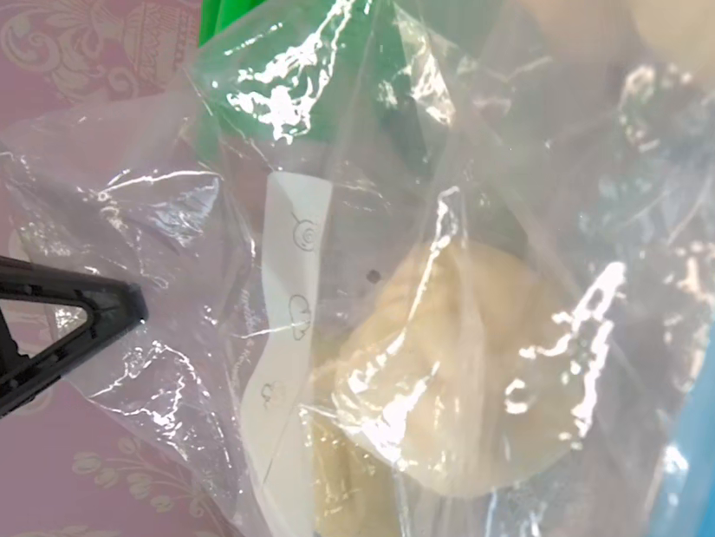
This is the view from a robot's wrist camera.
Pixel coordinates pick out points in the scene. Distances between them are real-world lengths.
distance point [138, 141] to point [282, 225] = 8cm
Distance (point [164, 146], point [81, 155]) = 4cm
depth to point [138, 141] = 25cm
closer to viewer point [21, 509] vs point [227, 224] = Point [227, 224]
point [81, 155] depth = 27cm
